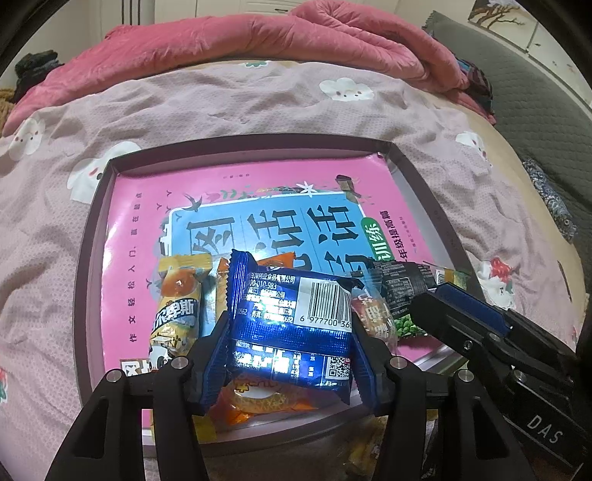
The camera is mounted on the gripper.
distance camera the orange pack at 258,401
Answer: Maybe 0.097 meters.
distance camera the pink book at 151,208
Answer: Maybe 0.171 meters.
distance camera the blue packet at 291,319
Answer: Maybe 0.097 meters.
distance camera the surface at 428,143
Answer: Maybe 0.298 meters.
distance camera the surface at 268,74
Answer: Maybe 0.318 meters.
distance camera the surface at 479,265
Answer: Maybe 0.219 meters.
